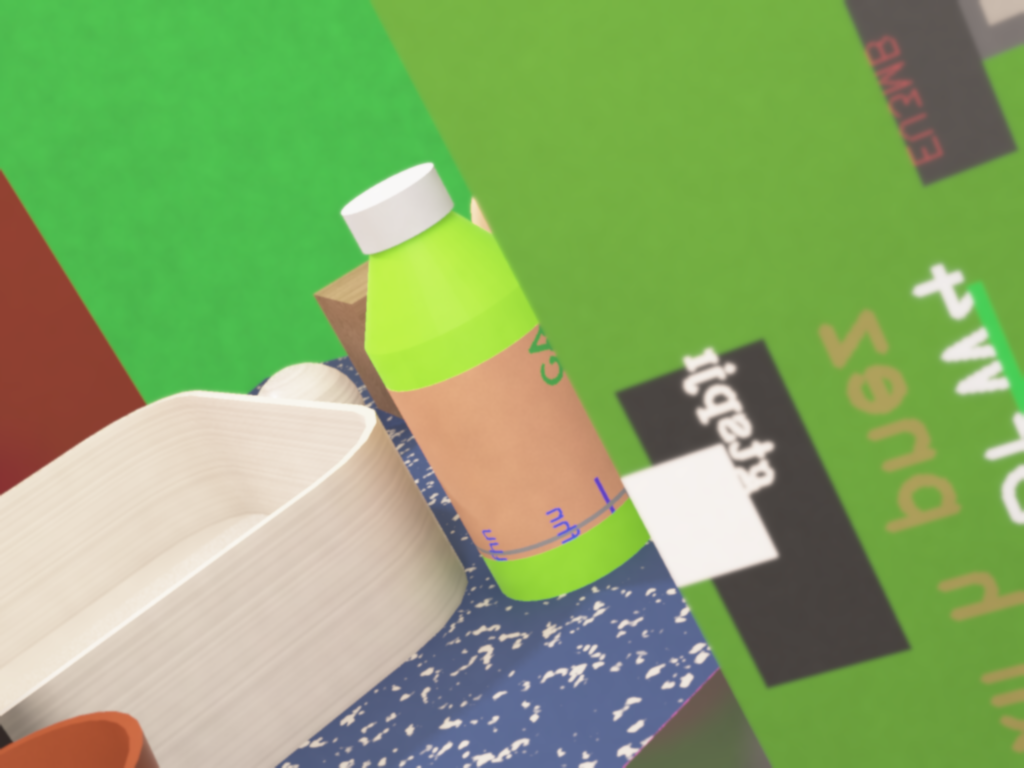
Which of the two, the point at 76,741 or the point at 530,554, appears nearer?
the point at 76,741

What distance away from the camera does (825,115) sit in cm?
19.6

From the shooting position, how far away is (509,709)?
0.440 metres

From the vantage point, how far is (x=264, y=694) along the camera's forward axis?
0.474m

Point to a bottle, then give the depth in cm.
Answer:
[487,394], 46.5 cm

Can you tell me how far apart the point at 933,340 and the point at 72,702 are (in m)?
0.310

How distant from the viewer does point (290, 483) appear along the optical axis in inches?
24.68

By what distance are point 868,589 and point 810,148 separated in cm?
6.3

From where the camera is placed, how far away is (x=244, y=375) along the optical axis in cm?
398.3

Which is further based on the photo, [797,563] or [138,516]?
[138,516]

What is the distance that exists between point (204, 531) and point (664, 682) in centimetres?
33.0

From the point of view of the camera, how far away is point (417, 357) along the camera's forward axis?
18.23 inches

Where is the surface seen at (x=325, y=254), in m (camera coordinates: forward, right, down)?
(4.051, -0.462, -0.321)

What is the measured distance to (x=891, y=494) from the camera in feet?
0.707

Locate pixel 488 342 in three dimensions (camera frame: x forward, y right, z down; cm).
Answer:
(46.1, -0.7, -1.2)

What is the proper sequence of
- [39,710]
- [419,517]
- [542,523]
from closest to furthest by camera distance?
[39,710], [542,523], [419,517]

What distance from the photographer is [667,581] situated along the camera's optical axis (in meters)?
0.462
